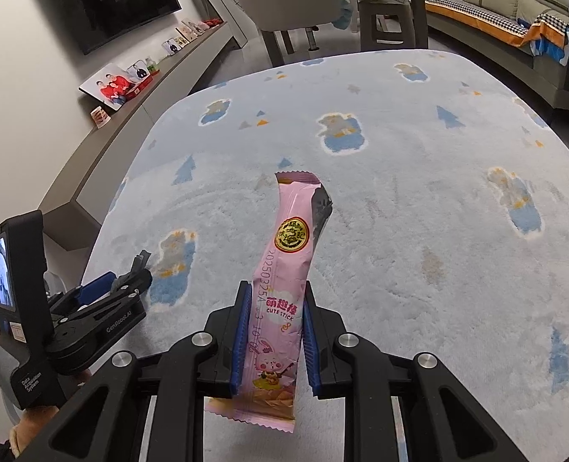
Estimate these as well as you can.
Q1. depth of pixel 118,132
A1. 0.730 metres

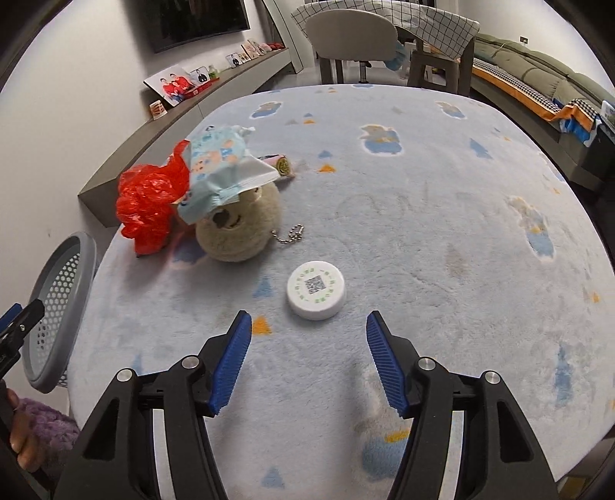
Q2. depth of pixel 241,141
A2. 0.146 metres

